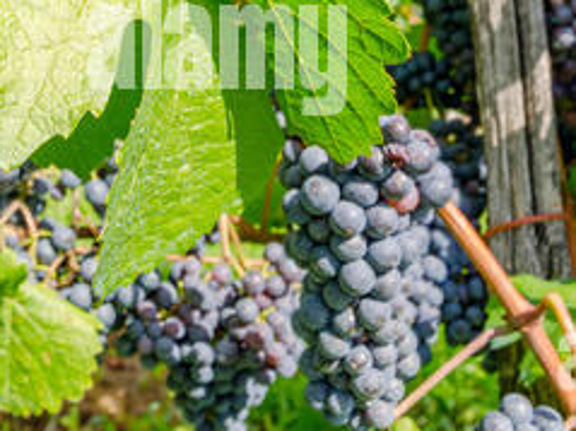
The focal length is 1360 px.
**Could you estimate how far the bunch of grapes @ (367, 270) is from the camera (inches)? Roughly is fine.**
Close to 20in.

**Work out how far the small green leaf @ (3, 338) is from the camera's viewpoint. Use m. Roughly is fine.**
0.61m.

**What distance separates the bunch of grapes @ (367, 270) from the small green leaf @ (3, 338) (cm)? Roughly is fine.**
Looks like 19cm.

